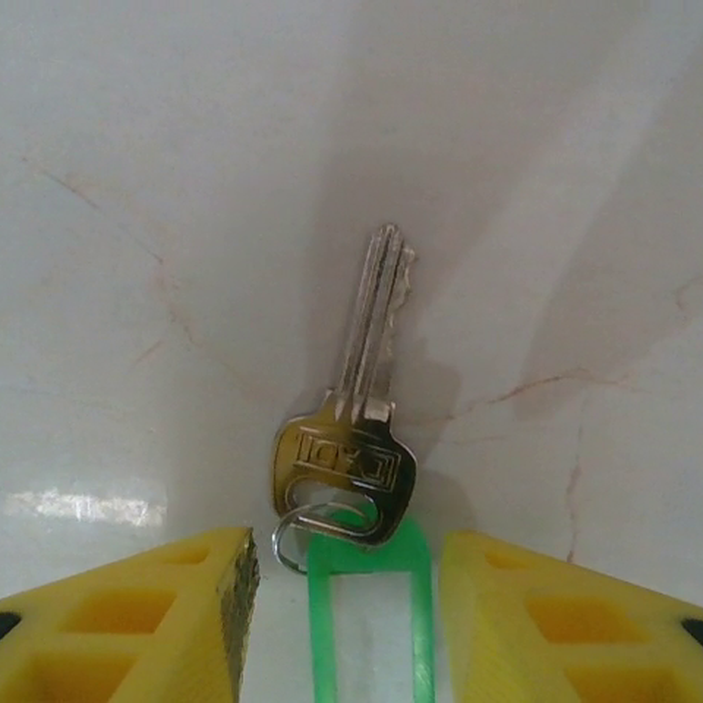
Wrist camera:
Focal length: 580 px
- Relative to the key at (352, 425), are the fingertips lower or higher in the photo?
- The fingertips are lower in the photo.
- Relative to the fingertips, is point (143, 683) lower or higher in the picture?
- Point (143, 683) is lower in the picture.
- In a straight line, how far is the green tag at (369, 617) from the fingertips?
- It measures 1.9 cm.
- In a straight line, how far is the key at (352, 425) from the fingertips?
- It measures 2.1 cm.
